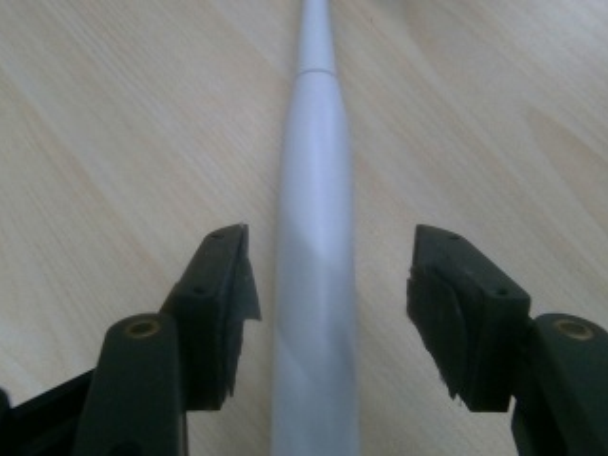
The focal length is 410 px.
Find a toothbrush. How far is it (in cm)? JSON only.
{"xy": [314, 369], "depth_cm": 10.4}
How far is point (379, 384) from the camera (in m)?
0.140
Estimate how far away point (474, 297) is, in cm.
7.3
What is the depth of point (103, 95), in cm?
16.1
